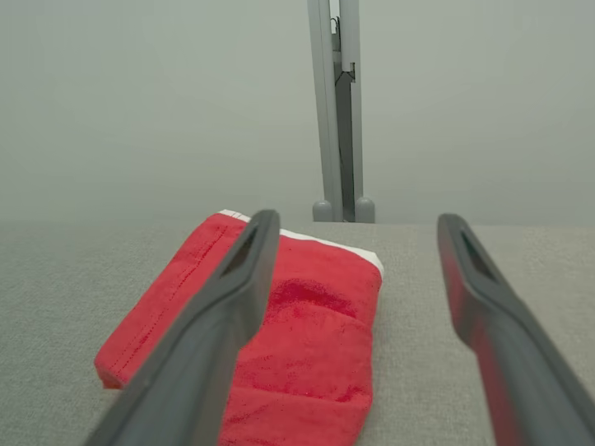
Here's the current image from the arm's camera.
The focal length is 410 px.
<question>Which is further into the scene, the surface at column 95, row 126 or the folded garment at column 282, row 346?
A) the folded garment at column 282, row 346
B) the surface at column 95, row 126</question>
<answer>B</answer>
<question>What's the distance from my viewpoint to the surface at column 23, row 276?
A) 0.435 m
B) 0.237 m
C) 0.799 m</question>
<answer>A</answer>
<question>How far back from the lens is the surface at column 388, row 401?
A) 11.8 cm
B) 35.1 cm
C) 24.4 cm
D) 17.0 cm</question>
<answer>C</answer>
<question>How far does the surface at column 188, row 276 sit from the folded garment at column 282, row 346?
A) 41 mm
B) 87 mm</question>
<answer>B</answer>
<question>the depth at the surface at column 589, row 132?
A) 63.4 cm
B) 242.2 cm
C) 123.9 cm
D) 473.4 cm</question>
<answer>A</answer>
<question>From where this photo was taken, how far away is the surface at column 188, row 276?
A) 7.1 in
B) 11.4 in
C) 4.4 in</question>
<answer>B</answer>
